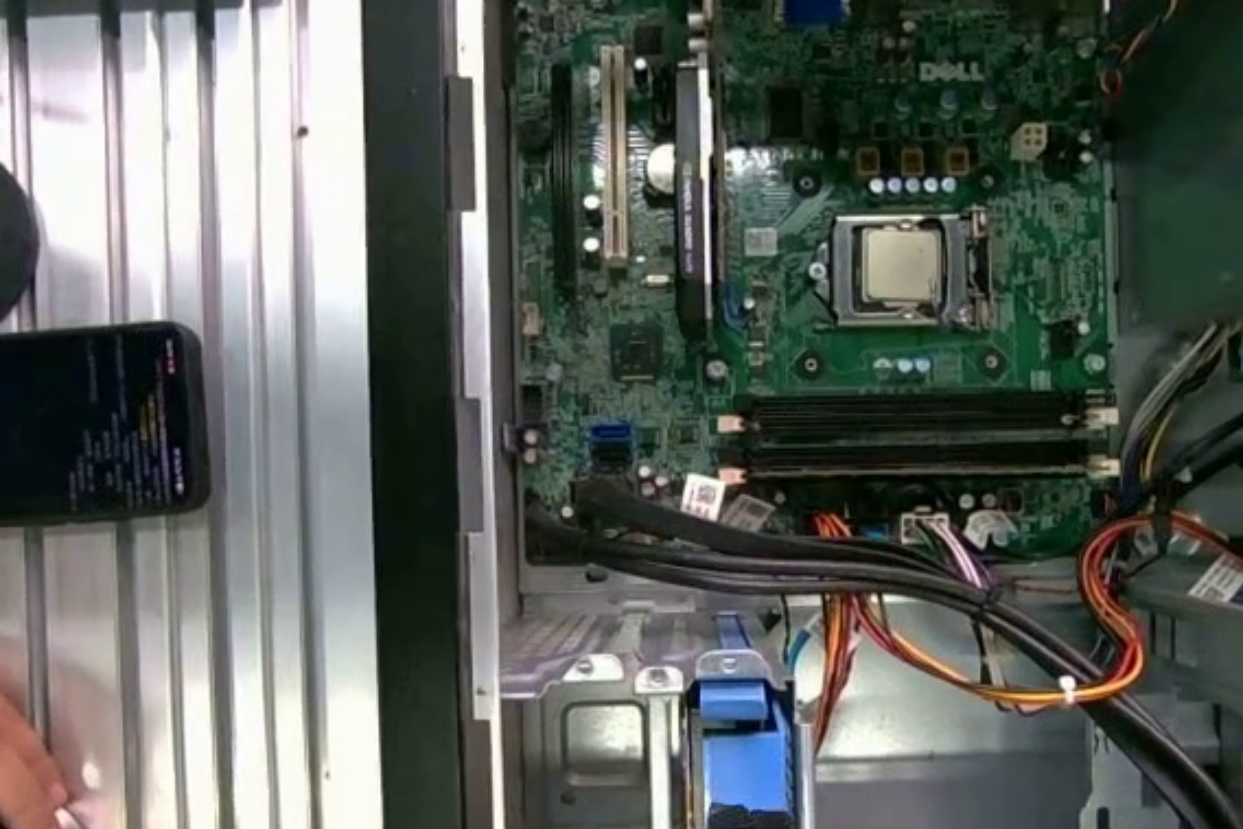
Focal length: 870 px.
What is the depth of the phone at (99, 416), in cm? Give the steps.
True span: about 7.9 cm
Endpoints: (93, 329), (106, 518)
Span in the image = sqrt((106 - 93)^2 + (518 - 329)^2) = 189 px
Depth = focal length * true span / span in the image = 870 * 7.9 / 189 = 36.4 cm
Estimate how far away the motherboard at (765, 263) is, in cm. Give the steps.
True span: about 24.4 cm
Endpoints: (517, 267), (1105, 259)
Span in the image = sqrt((1105 - 517)^2 + (267 - 259)^2) = 588 px
Depth = focal length * true span / span in the image = 870 * 24.4 / 588 = 36.1 cm
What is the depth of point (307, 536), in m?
0.370
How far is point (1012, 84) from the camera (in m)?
0.355
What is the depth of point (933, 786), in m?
0.374
